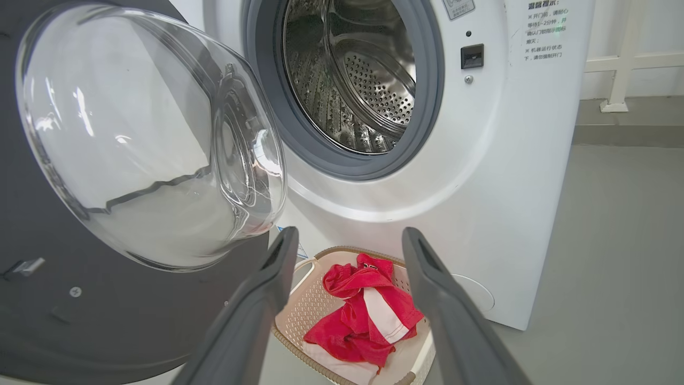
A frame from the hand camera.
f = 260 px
**Looking at this photo, what's the depth of point (352, 108)? Use centimetres. Reply in plain English.**
Looking through the camera, point (352, 108) is about 71.9 cm away.

**Looking at this photo, what's the depth of point (518, 89)? Use centimetres. Reply in plain English.**
Looking through the camera, point (518, 89) is about 25.0 cm away.

**Looking at this photo, what's the depth of point (339, 109)? Use centimetres. Reply in plain English.**
Looking through the camera, point (339, 109) is about 69.4 cm away.

**Looking at this photo, what's the depth of point (492, 62)? Use centimetres. Reply in plain English.**
Looking through the camera, point (492, 62) is about 26.1 cm away.

**Looking at this photo, what's the depth of point (361, 167)? Use centimetres. Reply in plain English.**
Looking through the camera, point (361, 167) is about 45.0 cm away.

